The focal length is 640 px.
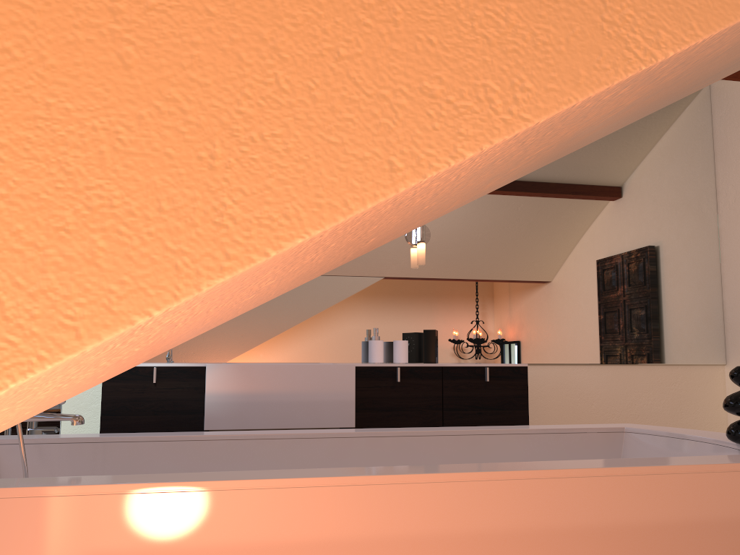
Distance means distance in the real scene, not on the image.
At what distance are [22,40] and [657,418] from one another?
146 inches

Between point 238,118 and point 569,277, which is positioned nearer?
point 238,118

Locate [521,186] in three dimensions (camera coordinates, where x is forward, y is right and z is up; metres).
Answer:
(3.47, 0.82, 0.63)

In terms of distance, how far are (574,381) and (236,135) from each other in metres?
3.35

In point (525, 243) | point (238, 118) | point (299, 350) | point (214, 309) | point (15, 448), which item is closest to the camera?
point (238, 118)

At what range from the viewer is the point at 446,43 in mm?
349

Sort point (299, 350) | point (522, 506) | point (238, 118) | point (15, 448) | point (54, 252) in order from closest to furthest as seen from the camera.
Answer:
point (54, 252) < point (238, 118) < point (522, 506) < point (15, 448) < point (299, 350)

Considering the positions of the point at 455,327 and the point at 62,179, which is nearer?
the point at 62,179

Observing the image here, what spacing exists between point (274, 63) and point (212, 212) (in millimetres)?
85

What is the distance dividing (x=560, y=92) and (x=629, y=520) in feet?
3.86

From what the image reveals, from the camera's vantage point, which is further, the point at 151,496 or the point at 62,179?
the point at 151,496

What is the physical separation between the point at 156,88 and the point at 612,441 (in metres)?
2.03

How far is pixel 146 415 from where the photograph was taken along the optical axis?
8.64 ft

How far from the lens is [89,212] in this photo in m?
0.30

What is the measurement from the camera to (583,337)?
11.3 ft

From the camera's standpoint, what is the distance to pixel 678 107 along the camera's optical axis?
373 centimetres

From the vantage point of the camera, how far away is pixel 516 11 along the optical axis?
0.36 metres

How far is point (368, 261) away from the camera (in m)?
3.25

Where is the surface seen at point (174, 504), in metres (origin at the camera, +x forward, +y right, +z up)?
(1.14, -0.35, -0.36)

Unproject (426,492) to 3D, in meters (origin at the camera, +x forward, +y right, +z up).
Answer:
(1.23, 0.11, -0.36)

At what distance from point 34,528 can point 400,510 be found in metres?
0.64

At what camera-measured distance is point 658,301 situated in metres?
3.54

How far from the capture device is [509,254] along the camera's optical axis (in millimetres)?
3403
